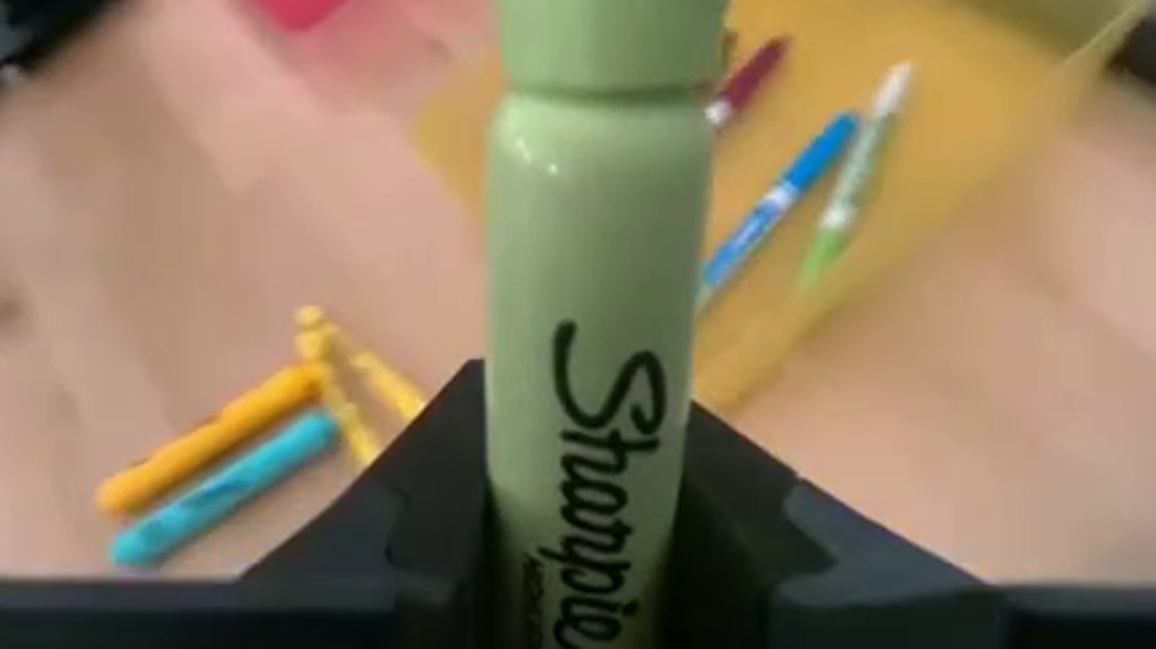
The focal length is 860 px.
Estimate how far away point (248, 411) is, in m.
0.417
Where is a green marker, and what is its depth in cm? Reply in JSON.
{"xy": [859, 170], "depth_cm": 37.2}
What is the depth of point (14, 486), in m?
0.459
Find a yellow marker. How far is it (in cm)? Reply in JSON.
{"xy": [138, 486], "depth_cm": 41.6}
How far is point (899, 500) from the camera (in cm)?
31.8
